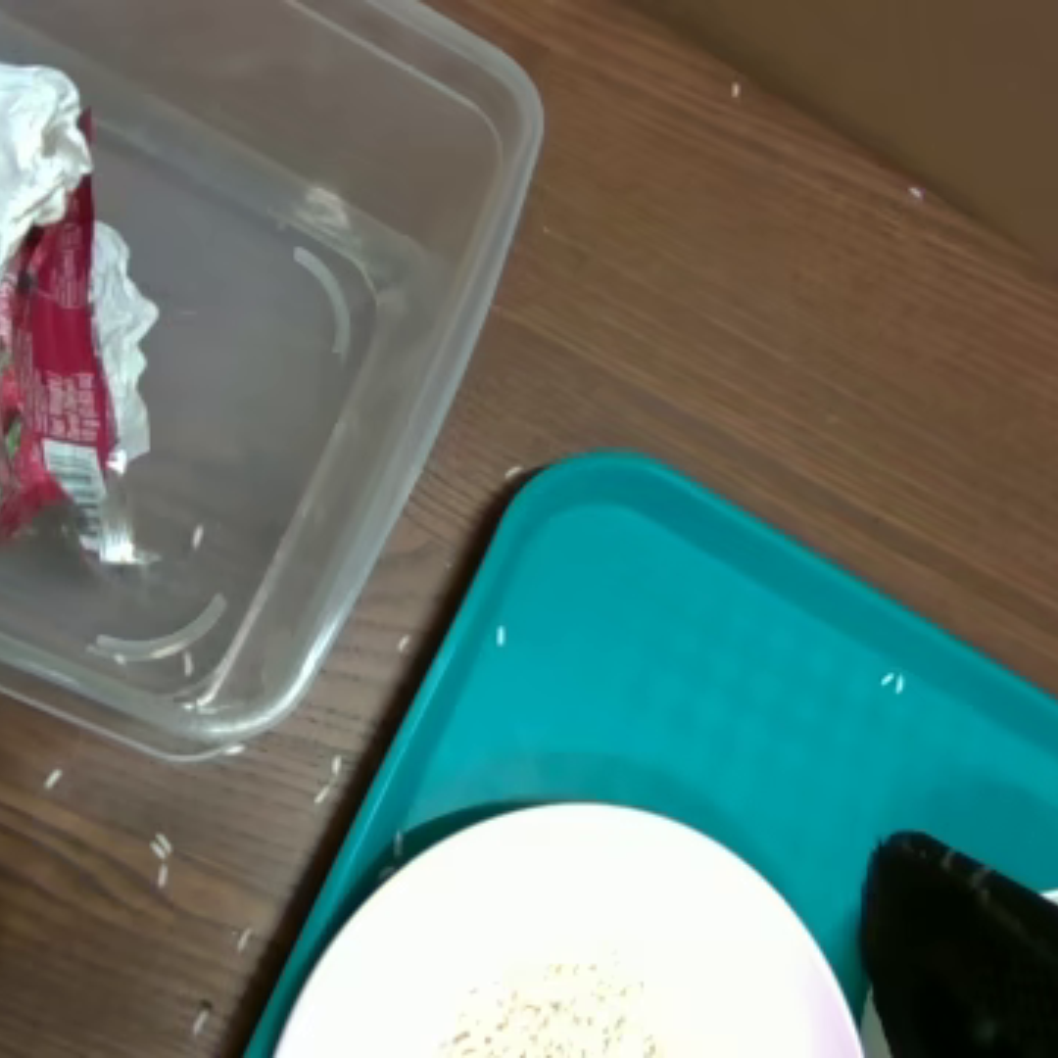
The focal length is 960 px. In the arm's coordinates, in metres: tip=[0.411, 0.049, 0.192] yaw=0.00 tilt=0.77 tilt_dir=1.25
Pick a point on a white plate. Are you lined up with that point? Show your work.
White plate: at (589, 886)
Going straight down, the gripper lands at: (209, 819)
Error right in the picture ~ 0.113 m
Error up in the picture ~ -0.019 m
Picture right, in the arm's axes = (cos(yaw), sin(yaw)) = (cos(0.00), sin(0.00)) = (1.000, 0.000)
Picture up, in the arm's axes = (-sin(yaw), cos(yaw)) = (0.000, 1.000)
Move = error right * picture right + error up * picture up = 0.113 * (1.000, 0.000) + (-0.019) * (0.000, 1.000) = (0.113, -0.019) m
Goal = tip + move = (0.411, 0.049) + (0.113, -0.019) = (0.524, 0.030) m
Distance to move = sqrt(0.113**2 + (-0.019)**2) = 0.115 m
Lined up (within 0.02 m)? 0.115 >= 0.02, so no
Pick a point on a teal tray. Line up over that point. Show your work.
Teal tray: at (665, 659)
Going straight down, the gripper lands at: (209, 819)
Error right in the picture ~ 0.150 m
Error up in the picture ~ 0.053 m
Picture right, in the arm's axes = (cos(yaw), sin(yaw)) = (cos(0.00), sin(0.00)) = (1.000, 0.000)
Picture up, in the arm's axes = (-sin(yaw), cos(yaw)) = (0.000, 1.000)
Move = error right * picture right + error up * picture up = 0.150 * (1.000, 0.000) + 0.053 * (0.000, 1.000) = (0.150, 0.053) m
Goal = tip + move = (0.411, 0.049) + (0.150, 0.053) = (0.561, 0.102) m
Distance to move = sqrt(0.150**2 + 0.053**2) = 0.159 m
Lined up to begin with (within 0.02 m)? 0.159 >= 0.02, so no
